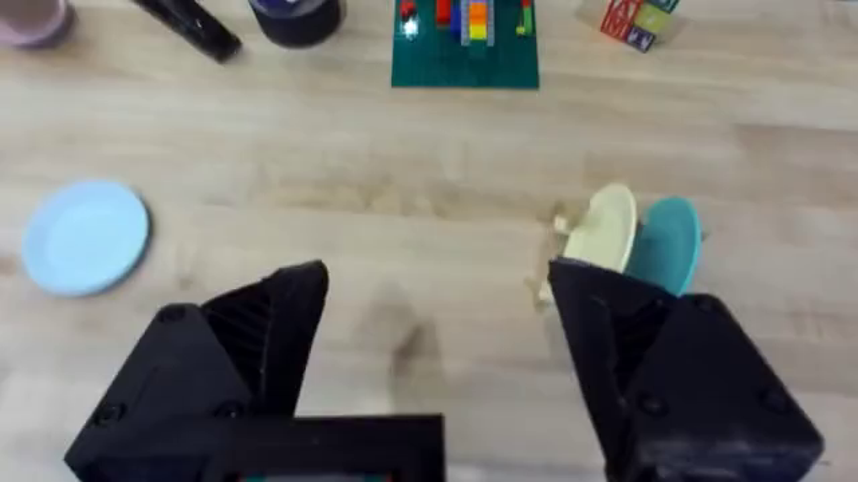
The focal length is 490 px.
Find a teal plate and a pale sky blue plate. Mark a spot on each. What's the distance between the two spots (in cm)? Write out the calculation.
Teal plate: pixel (672, 241), depth ~ 39.4 cm
Pale sky blue plate: pixel (85, 237), depth ~ 46.9 cm
Offset in the image plane ~ 52.5 cm
Depth offset = 46.9 - 39.4 = 7.5 cm
Straight-line distance = sqrt(offset in the image plane**2 + depth offset**2) = sqrt(52.5**2 + 7.5**2) = 53.0 cm
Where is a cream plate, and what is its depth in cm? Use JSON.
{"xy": [599, 234], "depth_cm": 40.9}
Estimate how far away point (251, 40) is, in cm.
55.0
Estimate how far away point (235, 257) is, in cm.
46.8
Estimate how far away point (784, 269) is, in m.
0.471
